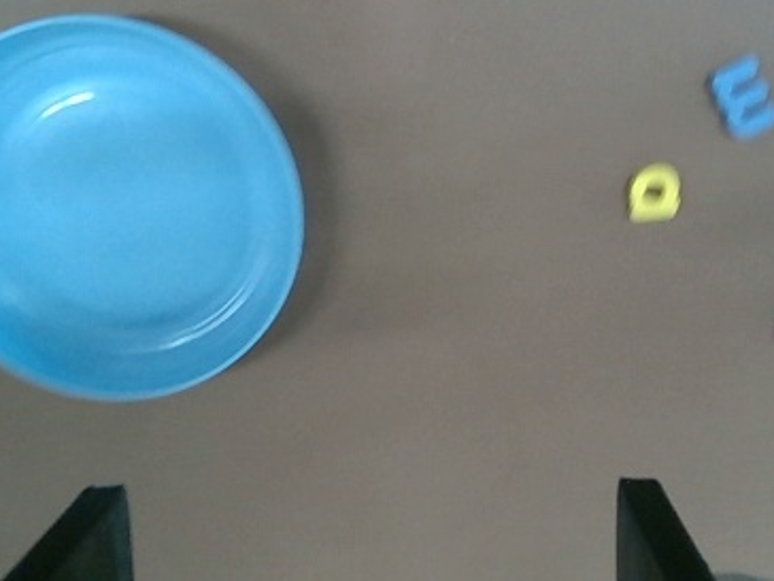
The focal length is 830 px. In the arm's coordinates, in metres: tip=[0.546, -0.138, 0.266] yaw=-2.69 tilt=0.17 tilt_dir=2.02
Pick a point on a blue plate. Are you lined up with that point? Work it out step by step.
Blue plate: at (105, 207)
Going straight down, the gripper lands at: (408, 170)
Offset right in the image: about -0.158 m
Offset up in the image: about -0.014 m
Image right, in the arm's axes = (cos(yaw), sin(yaw)) = (cos(-2.69), sin(-2.69)) = (-0.900, -0.436)
Image up, in the arm's axes = (-sin(yaw), cos(yaw)) = (0.436, -0.900)
Move = offset right * image right + offset up * image up = -0.158 * (-0.900, -0.436) + (-0.014) * (0.436, -0.900) = (0.136, 0.081) m
Goal = tip + move = (0.546, -0.138) + (0.136, 0.081) = (0.682, -0.057) m
Length of the move = sqrt(0.136^2 + 0.081^2) = 0.158 m
Lined up (within 0.02 m)? 0.158 >= 0.02, so no
